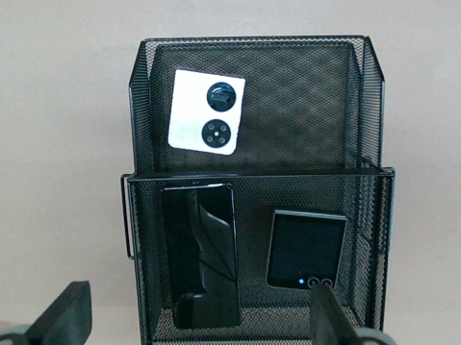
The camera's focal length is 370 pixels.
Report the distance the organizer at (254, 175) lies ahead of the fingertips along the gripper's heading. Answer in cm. 18.1 cm
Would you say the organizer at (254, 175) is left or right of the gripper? right
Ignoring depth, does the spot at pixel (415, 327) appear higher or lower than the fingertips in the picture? lower
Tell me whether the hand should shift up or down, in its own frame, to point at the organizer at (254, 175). up
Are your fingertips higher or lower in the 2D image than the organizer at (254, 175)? lower
